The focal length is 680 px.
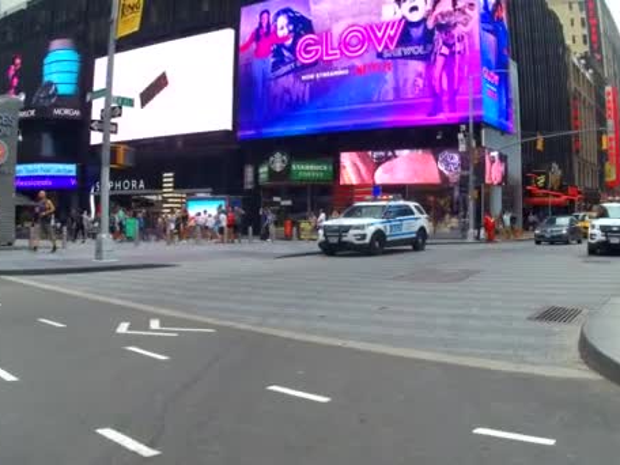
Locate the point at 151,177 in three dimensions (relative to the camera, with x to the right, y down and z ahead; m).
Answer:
(-12.00, -4.17, 51.71)

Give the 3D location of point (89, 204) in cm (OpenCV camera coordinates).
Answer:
(-1839, -232, 5680)

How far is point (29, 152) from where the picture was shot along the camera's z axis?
191 ft

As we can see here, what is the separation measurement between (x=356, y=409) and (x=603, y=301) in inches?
287

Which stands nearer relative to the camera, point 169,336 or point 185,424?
point 185,424

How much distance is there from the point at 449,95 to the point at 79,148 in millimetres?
33852

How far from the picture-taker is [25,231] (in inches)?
1556

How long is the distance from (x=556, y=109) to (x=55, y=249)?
52.6 meters

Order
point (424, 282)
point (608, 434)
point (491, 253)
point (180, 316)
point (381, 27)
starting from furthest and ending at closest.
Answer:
point (381, 27) → point (491, 253) → point (424, 282) → point (180, 316) → point (608, 434)

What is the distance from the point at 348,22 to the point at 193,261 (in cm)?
2735

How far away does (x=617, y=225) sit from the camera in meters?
21.8

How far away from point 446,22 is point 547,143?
23762 mm

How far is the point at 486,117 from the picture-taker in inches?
1588

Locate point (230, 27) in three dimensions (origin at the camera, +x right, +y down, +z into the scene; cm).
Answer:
(-573, -1473, 4918)

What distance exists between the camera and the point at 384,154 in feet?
138

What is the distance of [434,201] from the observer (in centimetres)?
4148

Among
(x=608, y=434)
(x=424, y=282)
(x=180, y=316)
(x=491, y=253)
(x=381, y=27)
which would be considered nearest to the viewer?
(x=608, y=434)

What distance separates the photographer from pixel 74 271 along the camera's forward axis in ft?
56.0

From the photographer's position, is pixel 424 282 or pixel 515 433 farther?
pixel 424 282

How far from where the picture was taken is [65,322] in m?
9.47

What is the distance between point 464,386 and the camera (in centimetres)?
613

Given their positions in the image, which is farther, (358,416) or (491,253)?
(491,253)

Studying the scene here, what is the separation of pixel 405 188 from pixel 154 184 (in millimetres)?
19987
